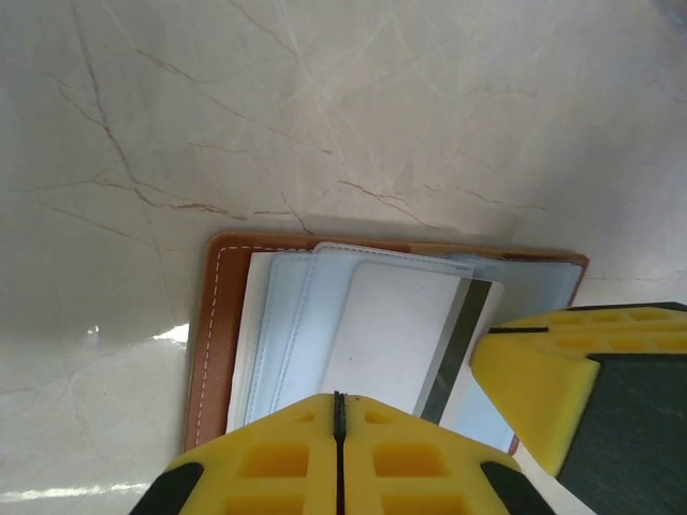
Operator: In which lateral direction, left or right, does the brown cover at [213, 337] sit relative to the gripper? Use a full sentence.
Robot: From the hand's current position, the brown cover at [213, 337] is to the left.
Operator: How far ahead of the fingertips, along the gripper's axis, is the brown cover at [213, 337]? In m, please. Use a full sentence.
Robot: To be level with the brown cover at [213, 337], the gripper must still advance 0.017 m.
